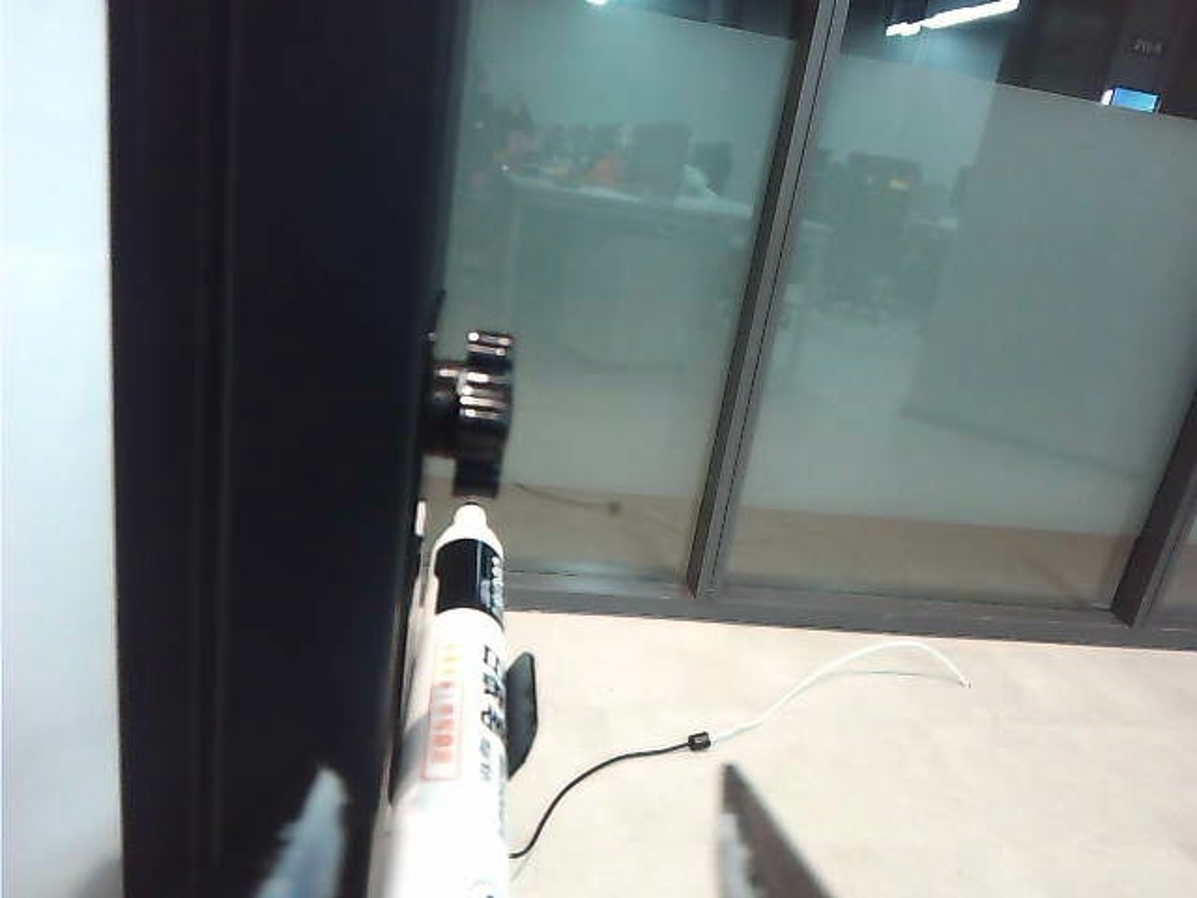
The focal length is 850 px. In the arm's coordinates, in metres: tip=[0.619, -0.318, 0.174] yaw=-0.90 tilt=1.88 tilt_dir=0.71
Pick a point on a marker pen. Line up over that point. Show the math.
Marker pen: at (459, 732)
Where the gripper would land: (516, 864)
Offset right in the image ≈ -0.011 m
Offset up in the image ≈ 0.020 m
Image right, in the arm's axes = (cos(yaw), sin(yaw)) = (cos(-0.90), sin(-0.90)) = (0.622, -0.783)
Image up, in the arm's axes = (-sin(yaw), cos(yaw)) = (0.783, 0.622)
Move = offset right * image right + offset up * image up = -0.011 * (0.622, -0.783) + 0.020 * (0.783, 0.622) = (0.009, 0.021) m
New position = tip + move = (0.619, -0.318) + (0.009, 0.021) = (0.628, -0.297) m
Distance to move = sqrt(0.009^2 + 0.021^2) = 0.023 m
Lined up already (within 0.02 m)? 0.023 >= 0.02, so no
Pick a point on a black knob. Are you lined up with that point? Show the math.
Black knob: at (470, 401)
Where the gripper would land: (516, 864)
Offset right in the image ≈ -0.015 m
Offset up in the image ≈ 0.018 m
Image right, in the arm's axes = (cos(yaw), sin(yaw)) = (cos(-0.90), sin(-0.90)) = (0.622, -0.783)
Image up, in the arm's axes = (-sin(yaw), cos(yaw)) = (0.783, 0.622)
Move = offset right * image right + offset up * image up = -0.015 * (0.622, -0.783) + 0.018 * (0.783, 0.622) = (0.005, 0.023) m
New position = tip + move = (0.619, -0.318) + (0.005, 0.023) = (0.624, -0.295) m
Distance to move = sqrt(0.005^2 + 0.023^2) = 0.024 m
Lined up (within 0.02 m)? 0.024 >= 0.02, so no
